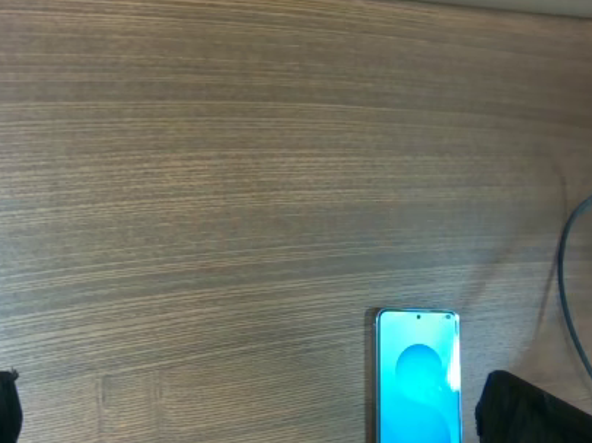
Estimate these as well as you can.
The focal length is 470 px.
<question>If you want to line up with the phone, is it a left or a right move?
[a] left
[b] right</question>
<answer>b</answer>
<question>fingertips to the phone, forward component along the gripper's pointing direction only?
[a] 4.8 inches
[b] 7.3 inches
[c] 3.2 inches
[d] 2.2 inches</question>
<answer>b</answer>
